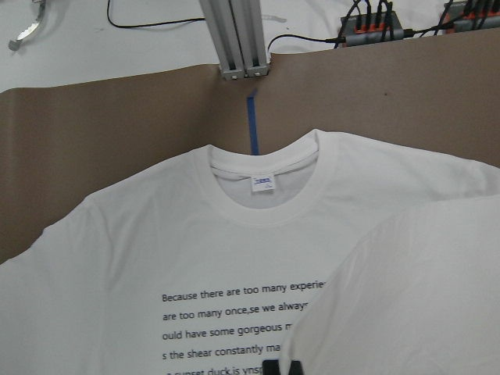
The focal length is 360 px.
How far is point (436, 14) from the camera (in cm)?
61.4
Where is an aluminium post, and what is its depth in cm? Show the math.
Location: (234, 38)
Edges: (212, 40), (263, 32)
Size in the image = √((263 - 212)² + (40 - 32)²) = 52 px
True size ≈ 6.1 cm
Depth = focal length · true size / size in the image = 360 · 6.1 / 52 = 42.2 cm
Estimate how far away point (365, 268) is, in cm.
43.1
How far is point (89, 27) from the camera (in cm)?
69.2
